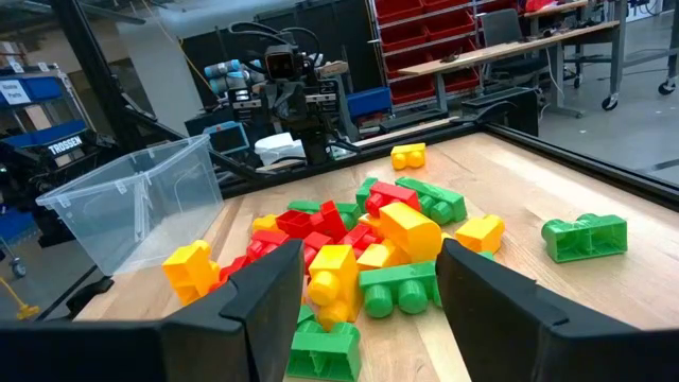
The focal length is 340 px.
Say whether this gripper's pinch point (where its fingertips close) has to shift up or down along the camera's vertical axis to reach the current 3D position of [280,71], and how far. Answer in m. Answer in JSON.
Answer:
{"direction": "up", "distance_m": 0.231}

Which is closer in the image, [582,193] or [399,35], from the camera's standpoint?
[582,193]

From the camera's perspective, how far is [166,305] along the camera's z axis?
429 millimetres

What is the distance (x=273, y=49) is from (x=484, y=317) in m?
0.609

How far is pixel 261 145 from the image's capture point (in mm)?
2444

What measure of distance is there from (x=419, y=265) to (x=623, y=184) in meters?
0.303

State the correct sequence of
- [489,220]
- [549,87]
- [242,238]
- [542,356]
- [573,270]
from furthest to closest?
[549,87] > [242,238] > [489,220] > [573,270] > [542,356]

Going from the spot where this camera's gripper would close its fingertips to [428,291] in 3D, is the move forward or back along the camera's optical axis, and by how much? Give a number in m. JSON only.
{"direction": "forward", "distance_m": 0.211}

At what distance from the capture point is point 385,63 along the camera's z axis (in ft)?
13.600

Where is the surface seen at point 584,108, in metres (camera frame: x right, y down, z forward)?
(2.456, -0.848, 3.420)

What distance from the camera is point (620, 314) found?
0.864 feet

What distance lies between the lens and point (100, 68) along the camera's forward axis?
24.91 inches

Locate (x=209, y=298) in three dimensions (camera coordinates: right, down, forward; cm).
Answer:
(-2.5, 2.0, 6.5)

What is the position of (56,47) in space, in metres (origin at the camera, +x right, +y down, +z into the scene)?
(-3.505, -1.797, 4.184)

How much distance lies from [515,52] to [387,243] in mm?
3165

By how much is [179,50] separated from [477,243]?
5.223m

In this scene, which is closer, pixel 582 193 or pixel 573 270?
pixel 573 270

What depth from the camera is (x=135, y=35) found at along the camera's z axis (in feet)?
14.883

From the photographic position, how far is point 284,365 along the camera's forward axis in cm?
8.4

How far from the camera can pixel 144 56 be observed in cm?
460.2

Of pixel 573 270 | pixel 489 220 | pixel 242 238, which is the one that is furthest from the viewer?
pixel 242 238

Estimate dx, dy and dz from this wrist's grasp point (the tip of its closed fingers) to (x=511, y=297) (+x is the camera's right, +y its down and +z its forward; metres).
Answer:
(0.024, 0.003, -0.041)

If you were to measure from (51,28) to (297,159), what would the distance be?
5114mm

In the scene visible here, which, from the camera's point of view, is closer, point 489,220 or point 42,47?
point 489,220

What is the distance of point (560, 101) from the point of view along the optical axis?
349.7cm

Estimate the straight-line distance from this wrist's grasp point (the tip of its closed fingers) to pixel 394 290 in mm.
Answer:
231

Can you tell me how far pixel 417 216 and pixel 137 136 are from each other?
0.613 meters
